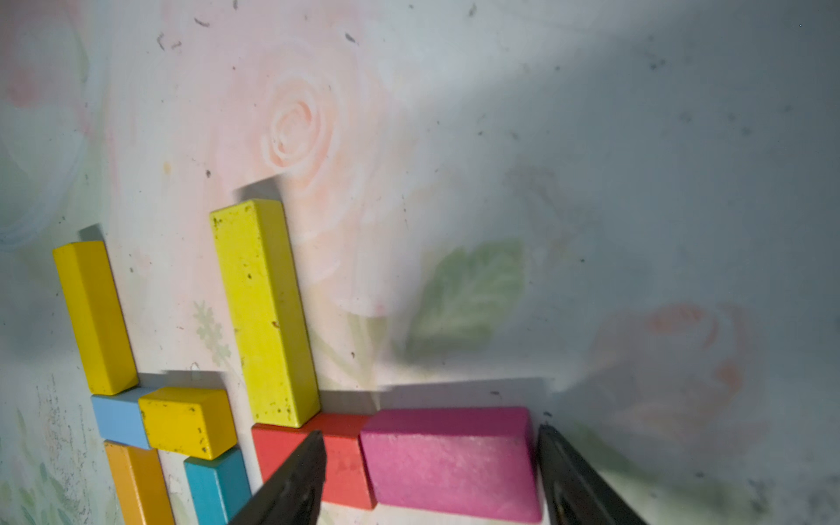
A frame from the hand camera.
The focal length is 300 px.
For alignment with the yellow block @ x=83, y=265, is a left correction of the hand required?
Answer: Yes.
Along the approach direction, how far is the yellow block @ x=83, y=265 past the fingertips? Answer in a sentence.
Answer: The approach-axis offset between the TCP and the yellow block @ x=83, y=265 is 9.7 centimeters.
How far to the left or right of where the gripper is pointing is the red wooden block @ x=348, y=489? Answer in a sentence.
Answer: I need to move sideways to line up with the red wooden block @ x=348, y=489, and the move is 2.9 centimeters left.
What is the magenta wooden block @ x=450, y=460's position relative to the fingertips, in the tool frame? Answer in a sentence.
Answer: Seen from the gripper's frame, the fingertips reach the magenta wooden block @ x=450, y=460 by moving 0.9 centimeters right, 0.8 centimeters down and 0.2 centimeters back.
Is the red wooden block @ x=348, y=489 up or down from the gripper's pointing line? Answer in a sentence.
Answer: For pointing at the red wooden block @ x=348, y=489, the required vertical shift in the gripper frame is down.
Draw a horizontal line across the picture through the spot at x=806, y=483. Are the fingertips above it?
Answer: Yes.
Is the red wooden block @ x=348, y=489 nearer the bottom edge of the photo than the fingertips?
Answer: Yes.
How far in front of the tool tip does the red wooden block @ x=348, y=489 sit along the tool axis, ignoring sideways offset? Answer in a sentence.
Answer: The approach depth from the fingertips to the red wooden block @ x=348, y=489 is about 0.5 centimeters.
